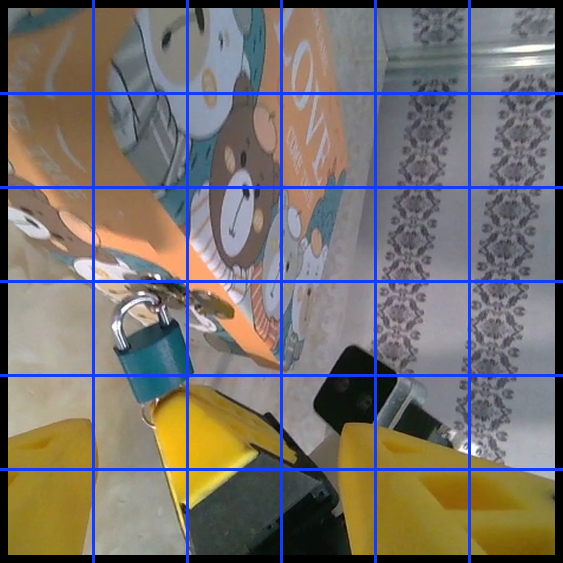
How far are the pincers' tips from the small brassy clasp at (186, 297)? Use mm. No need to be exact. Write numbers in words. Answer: sixty-nine millimetres
